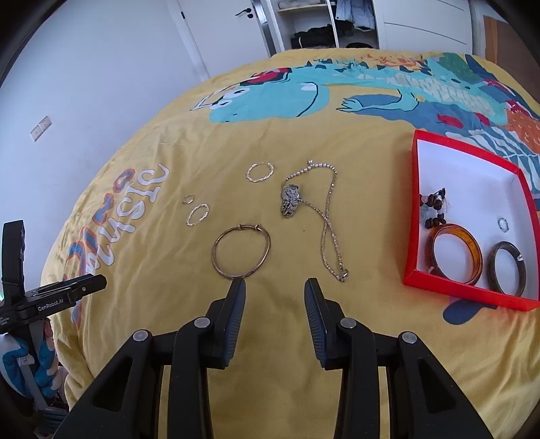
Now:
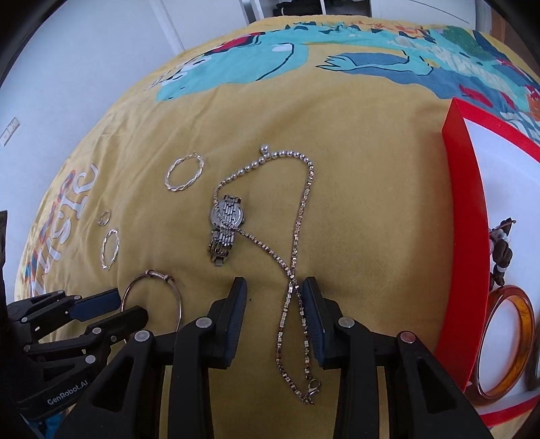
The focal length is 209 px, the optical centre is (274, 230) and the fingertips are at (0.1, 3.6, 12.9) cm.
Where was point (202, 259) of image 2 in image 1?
[278, 215]
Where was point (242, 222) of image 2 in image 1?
[300, 197]
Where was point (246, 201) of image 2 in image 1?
[301, 188]
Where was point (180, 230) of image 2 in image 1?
[263, 202]
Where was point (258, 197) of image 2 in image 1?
[308, 185]
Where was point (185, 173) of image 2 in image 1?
[261, 172]
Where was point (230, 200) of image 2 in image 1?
[293, 186]
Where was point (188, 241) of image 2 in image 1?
[269, 207]
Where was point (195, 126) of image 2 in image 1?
[261, 145]
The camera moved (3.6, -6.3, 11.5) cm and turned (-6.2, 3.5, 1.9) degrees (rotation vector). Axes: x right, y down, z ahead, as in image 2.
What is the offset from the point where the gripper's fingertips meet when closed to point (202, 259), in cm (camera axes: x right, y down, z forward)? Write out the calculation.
In image 1: (278, 215)
Lens distortion: small
Without the rotation = (278, 215) rotated by (6.2, -3.5, -1.9) degrees = (264, 192)
Disparity in y = 192 - 259 = -67 px
Pixels from centre = 192 - 230 = -38 px
Depth = (focal length * move down - pixels from centre * move ahead) / disparity = (209 * (-6.3) - (-38) * 11.5) / (-67) = (-1316.7 - (-437)) / (-67) = -879.7 / (-67) = 13.1 cm
Right of the camera ~ -4.8 cm
Down from the camera ~ 2.0 cm
From the fingertips = (right, down, depth) - fingertips = (-4.8, 2.0, 13.1) - (0.1, 3.6, 12.9) = (-4.9, -1.6, 0.2) cm
Is that point where the fingertips would close? maybe
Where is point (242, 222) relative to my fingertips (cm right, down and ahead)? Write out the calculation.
In image 1: (300, 197)
Lens distortion: small
Without the rotation = (300, 197) rotated by (6.2, -3.5, -1.9) degrees = (286, 173)
Disparity in y = 173 - 222 = -49 px
Pixels from centre = 173 - 230 = -57 px
Depth = (focal length * move down - pixels from centre * move ahead) / disparity = (209 * (-6.3) - (-57) * 11.5) / (-49) = (-1316.7 - (-655.5)) / (-49) = -661.2 / (-49) = 13.5 cm
Right of the camera = (x - centre x) * depth / focal length = (242 - 274) * 13.5 / 209 = -2.1 cm
Down from the camera = (y - centre y) * depth / focal length = (222 - 230) * 13.5 / 209 = -0.5 cm
From the fingertips = (right, down, depth) - fingertips = (-2.1, -0.5, 13.5) - (0.1, 3.6, 12.9) = (-2.2, -4.1, 0.6) cm
Is that point where the fingertips would close? no
